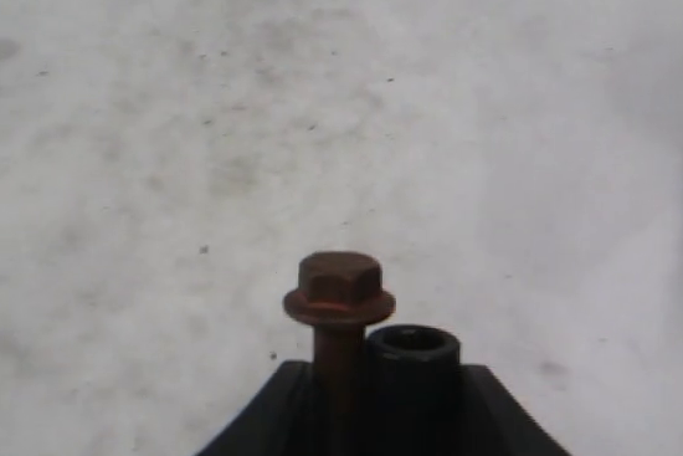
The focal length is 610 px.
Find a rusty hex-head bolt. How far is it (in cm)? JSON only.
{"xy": [340, 292], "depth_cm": 10.8}
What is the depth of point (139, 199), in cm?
23.1
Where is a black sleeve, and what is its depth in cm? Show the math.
Pixel: (410, 424)
Edges: (366, 425), (459, 430)
Apparent size = sqrt((459 - 366)^2 + (430 - 425)^2) = 93 px
True size ≈ 1.7 cm
Depth = focal length * true size / apparent size = 610 * 1.7 / 93 = 11.2 cm
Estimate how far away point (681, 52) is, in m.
0.281
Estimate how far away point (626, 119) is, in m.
0.260
